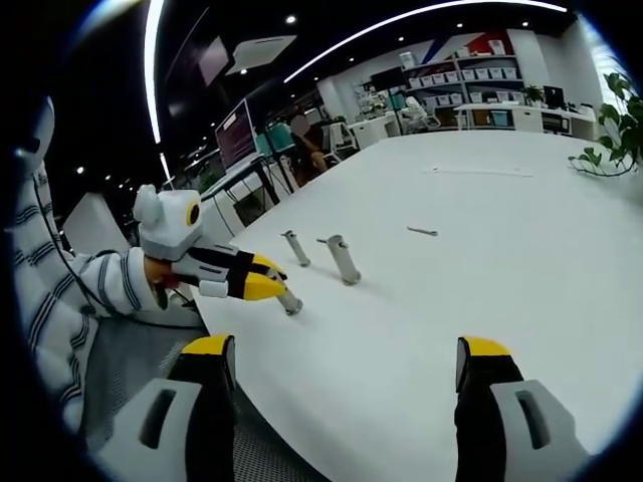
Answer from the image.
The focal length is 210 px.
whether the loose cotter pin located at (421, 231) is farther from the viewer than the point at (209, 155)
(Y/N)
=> N
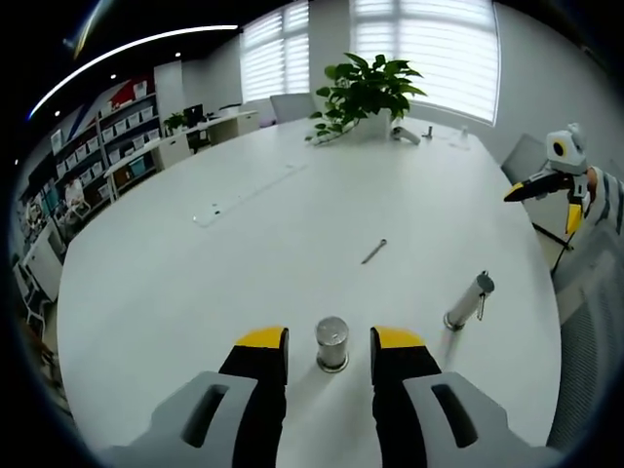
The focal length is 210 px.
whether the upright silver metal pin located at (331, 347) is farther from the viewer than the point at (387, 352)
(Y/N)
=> Y
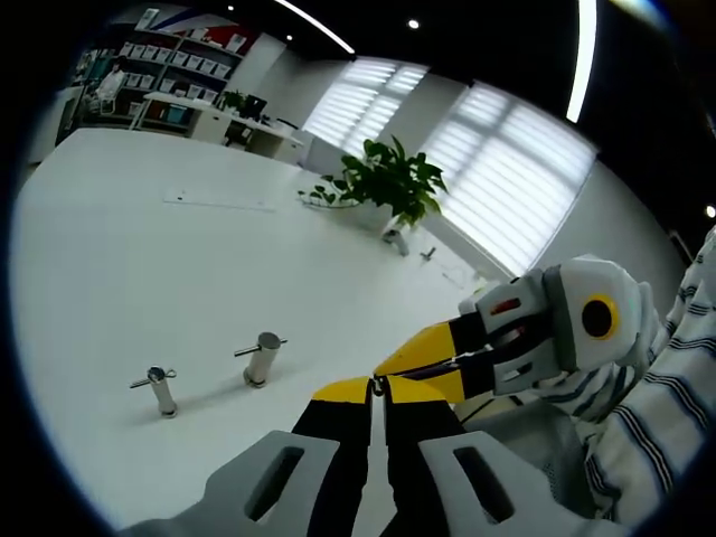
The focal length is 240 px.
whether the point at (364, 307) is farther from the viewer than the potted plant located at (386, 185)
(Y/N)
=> N
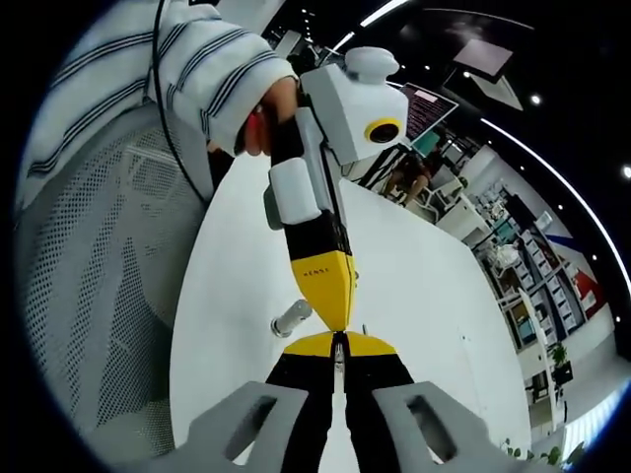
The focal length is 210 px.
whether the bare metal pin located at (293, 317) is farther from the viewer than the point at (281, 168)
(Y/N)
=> Y
